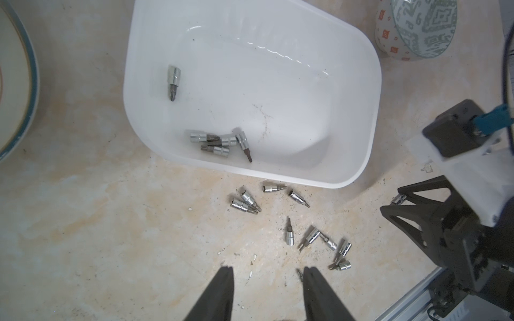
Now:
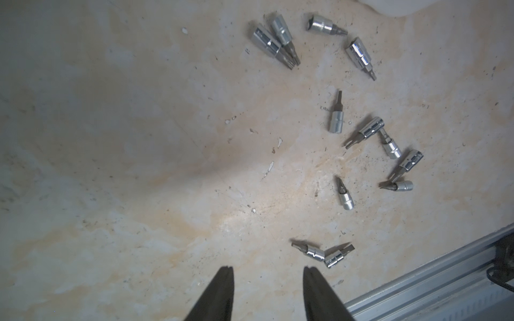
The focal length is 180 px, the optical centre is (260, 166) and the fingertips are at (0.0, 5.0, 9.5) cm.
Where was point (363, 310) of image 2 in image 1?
out of view
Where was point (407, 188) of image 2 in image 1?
[347, 267]
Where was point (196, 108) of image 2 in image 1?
[198, 250]
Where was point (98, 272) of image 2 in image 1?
out of view
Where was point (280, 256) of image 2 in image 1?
out of view
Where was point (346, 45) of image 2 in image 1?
[288, 192]
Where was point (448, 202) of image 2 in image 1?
[382, 266]
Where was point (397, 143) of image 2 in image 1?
[333, 239]
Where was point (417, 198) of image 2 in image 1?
[358, 269]
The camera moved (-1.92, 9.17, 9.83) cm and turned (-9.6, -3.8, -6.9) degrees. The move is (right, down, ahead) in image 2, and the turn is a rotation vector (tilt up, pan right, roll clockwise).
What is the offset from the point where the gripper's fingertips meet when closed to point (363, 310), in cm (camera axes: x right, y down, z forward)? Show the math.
Match in image 1: out of view, so can't triangulate
Estimated depth ~ 23.3 cm
Right of the camera ~ 13.4 cm
Down from the camera ~ 17.5 cm
From the fingertips = (right, down, depth) - fingertips = (13.4, 17.5, 23.3) - (0.0, 5.0, 9.5) = (13.4, 12.5, 13.8) cm
Is that point where the fingertips would close? no
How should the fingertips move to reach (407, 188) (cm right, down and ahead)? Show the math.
Match in image 1: (347, 267)
Lens distortion: small
Without the rotation = (347, 267) rotated by (9.6, 3.8, 6.9) degrees = (344, 243)
Parallax in x = 344 - 407 = -63 px
Pixels from centre = 344 - 260 = 84 px
Depth = (focal length * move right - pixels from centre * move ahead) / parallax = (180 * (-1.92) - 84 * 9.83) / (-63) = (-345.6 - 825.72) / (-63) = -1171.32 / (-63) = 18.6 cm
Right of the camera ~ 15.1 cm
Down from the camera ~ 2.1 cm
From the fingertips = (right, down, depth) - fingertips = (15.1, 2.1, 18.6) - (0.0, 5.0, 9.5) = (15.1, -2.9, 9.1) cm
Is that point where the fingertips would close? no
